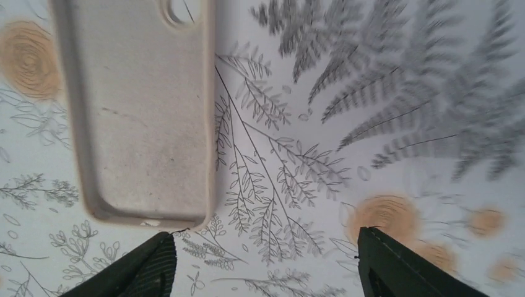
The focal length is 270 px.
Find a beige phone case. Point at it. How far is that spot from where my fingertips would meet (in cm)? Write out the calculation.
Where the fingertips would meet: at (269, 245), depth ~ 9.5 cm
Beige phone case: at (135, 55), depth ~ 13.6 cm
Ahead = object depth - fingertip depth = 13.6 - 9.5 = 4.1 cm
Right of the fingertips ~ -6.8 cm
Down from the fingertips ~ -8.3 cm
Straight-line distance = sqrt(ahead**2 + right**2 + down**2) = sqrt(4.1**2 + (-6.8)**2 + (-8.3)**2) = 11.5 cm
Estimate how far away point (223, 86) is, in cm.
13.8
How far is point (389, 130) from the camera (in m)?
0.139
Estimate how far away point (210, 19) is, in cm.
12.9
